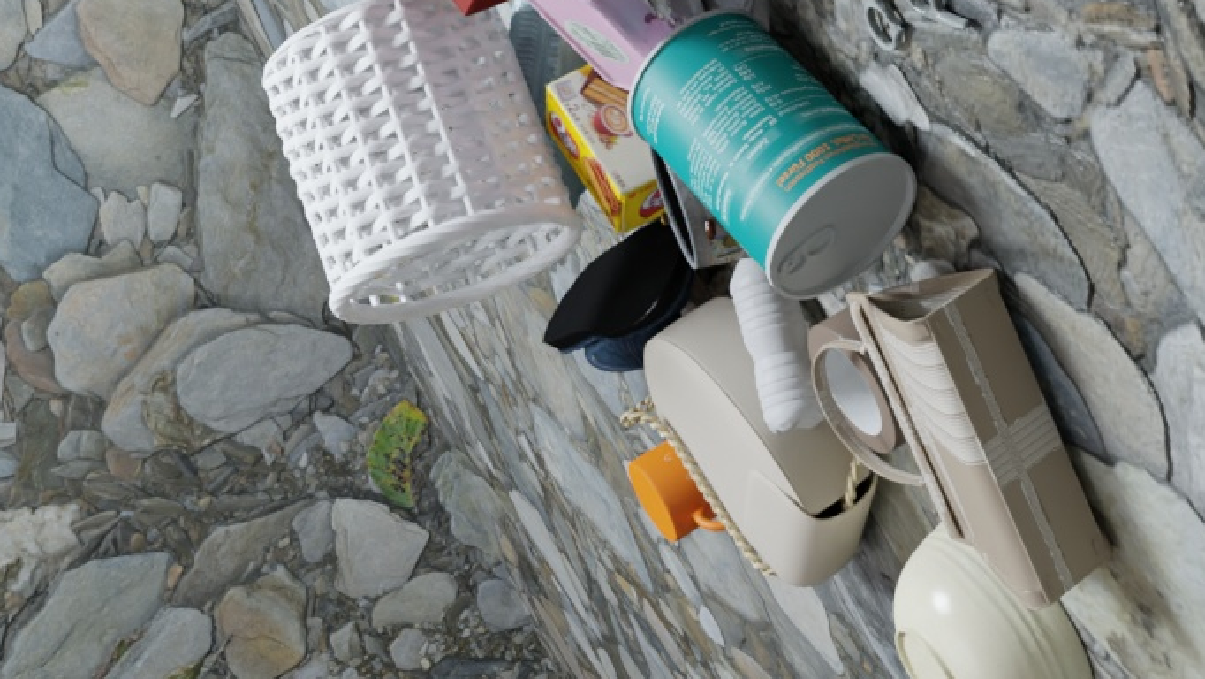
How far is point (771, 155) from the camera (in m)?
0.871
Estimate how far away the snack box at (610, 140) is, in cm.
114.7
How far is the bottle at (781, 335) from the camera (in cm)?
110.8
